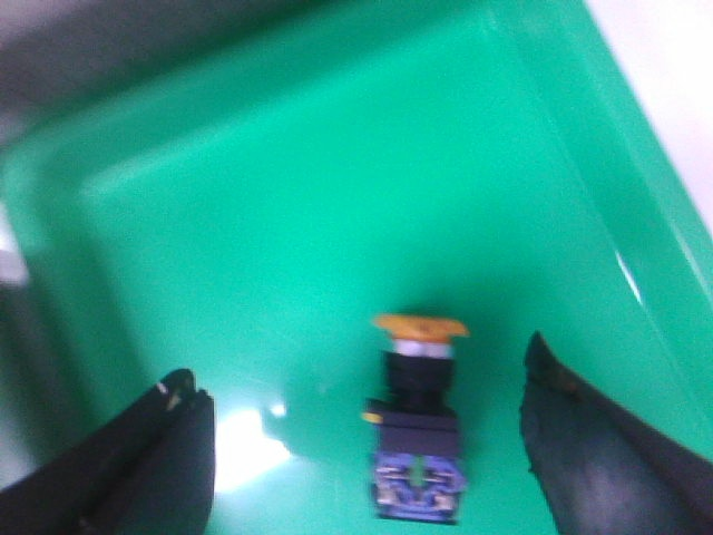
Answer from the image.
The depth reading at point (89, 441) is 8 centimetres.
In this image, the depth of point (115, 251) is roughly 25 centimetres.
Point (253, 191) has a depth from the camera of 26 centimetres.
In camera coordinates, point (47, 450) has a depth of 18 centimetres.
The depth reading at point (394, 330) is 22 centimetres.
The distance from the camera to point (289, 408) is 24 centimetres.
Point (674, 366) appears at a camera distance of 24 centimetres.
